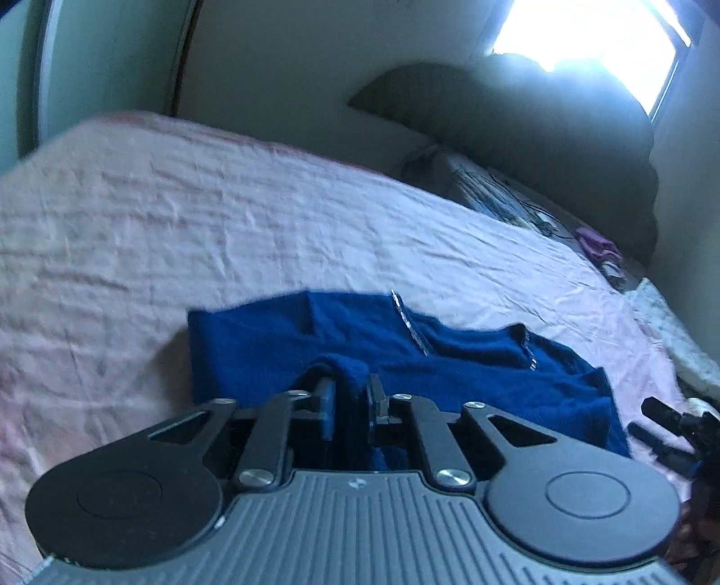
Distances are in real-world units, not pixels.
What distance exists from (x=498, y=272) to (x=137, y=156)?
54.9 cm

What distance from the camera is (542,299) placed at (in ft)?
1.53

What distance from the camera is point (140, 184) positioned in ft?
1.03

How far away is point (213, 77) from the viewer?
3.467ft

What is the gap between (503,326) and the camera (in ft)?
1.22

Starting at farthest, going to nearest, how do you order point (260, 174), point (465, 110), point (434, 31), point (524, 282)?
point (465, 110), point (434, 31), point (524, 282), point (260, 174)

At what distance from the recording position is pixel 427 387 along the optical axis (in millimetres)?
248

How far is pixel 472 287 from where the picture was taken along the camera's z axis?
411 mm

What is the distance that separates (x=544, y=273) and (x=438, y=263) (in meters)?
0.28

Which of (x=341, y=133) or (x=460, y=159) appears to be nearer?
(x=460, y=159)

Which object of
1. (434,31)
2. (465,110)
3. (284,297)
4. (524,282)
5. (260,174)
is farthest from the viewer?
(465,110)

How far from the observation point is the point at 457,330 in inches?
12.70

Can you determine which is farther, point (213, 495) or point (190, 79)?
point (190, 79)

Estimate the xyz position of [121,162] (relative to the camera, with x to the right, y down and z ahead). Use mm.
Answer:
(-307, -181, 332)

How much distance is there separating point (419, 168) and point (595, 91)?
968 millimetres

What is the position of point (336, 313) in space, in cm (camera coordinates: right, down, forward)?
(-1.6, 1.1, 27.8)

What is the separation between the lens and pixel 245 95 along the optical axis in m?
1.12

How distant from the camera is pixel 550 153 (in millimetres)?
1246

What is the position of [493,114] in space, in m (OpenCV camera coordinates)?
(0.574, -0.772, 1.161)

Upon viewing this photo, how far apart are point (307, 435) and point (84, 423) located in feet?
0.51

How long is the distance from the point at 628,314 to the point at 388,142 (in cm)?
108.4

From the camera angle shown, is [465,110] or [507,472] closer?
[507,472]

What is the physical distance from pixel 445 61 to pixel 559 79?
1.715 feet
